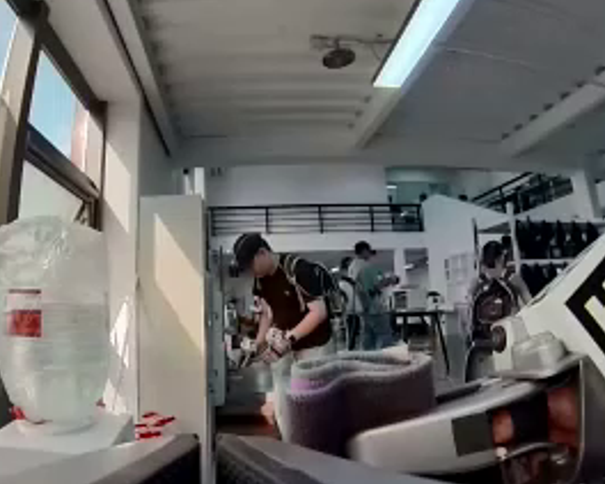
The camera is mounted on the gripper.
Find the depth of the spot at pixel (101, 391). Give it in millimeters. Estimated at 663 millimeters.
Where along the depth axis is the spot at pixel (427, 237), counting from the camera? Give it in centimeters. Somewhere near 425.6 centimeters.
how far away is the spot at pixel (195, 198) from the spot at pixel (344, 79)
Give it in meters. Somewhere around 1.579 meters.
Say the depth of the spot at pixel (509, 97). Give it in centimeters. 304.4 centimeters from the camera.
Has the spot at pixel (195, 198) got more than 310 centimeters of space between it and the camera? No
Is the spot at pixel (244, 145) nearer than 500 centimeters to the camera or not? Yes
